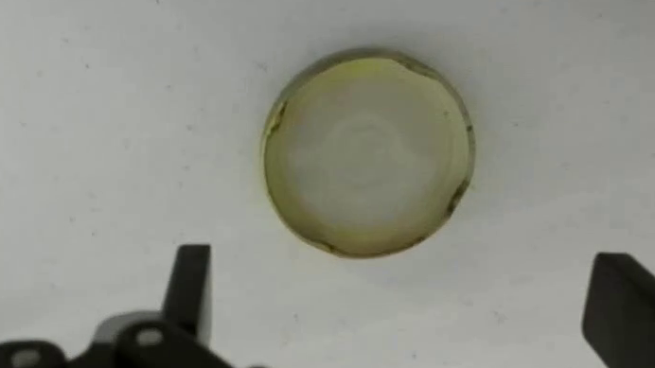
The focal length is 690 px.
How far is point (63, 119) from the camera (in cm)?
21.5
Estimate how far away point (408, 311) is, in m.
0.244
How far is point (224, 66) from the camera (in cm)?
21.2
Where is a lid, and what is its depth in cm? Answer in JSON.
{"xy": [368, 153], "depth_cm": 22.3}
